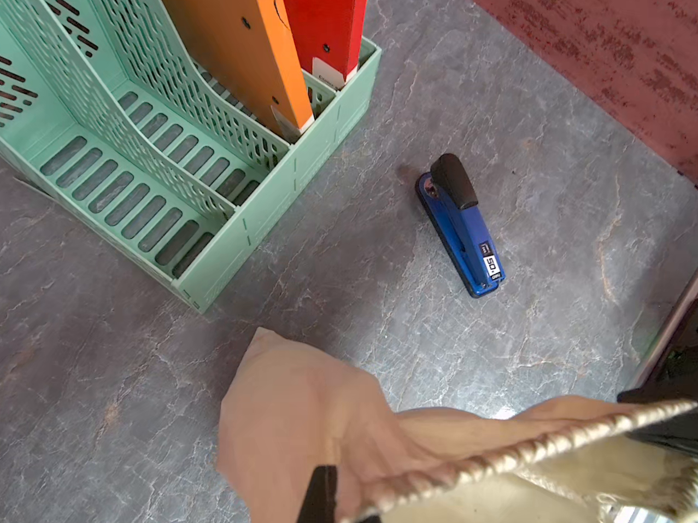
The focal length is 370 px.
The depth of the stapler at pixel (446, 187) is 41.4 centimeters.
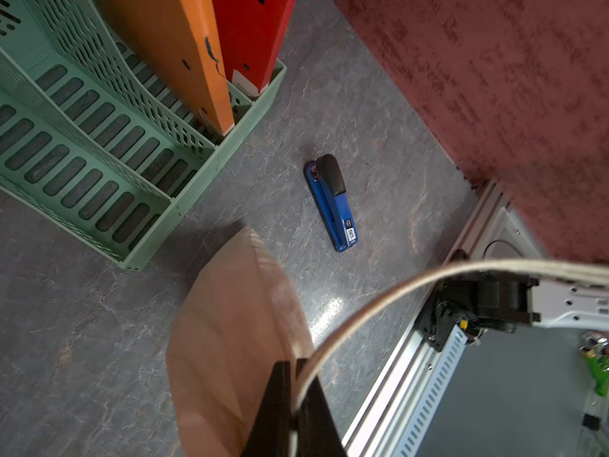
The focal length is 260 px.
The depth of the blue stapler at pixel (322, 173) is 41.4 centimeters.
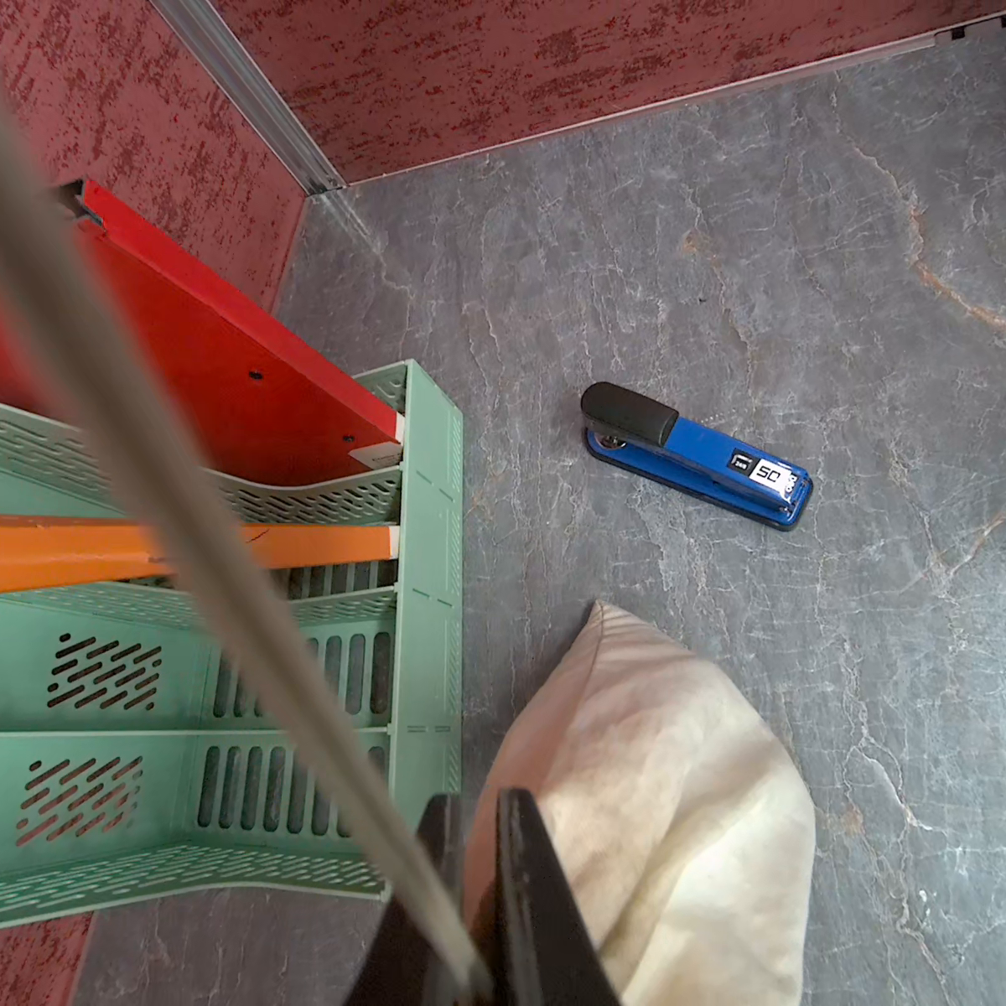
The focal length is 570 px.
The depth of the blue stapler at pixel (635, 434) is 37.0 centimeters.
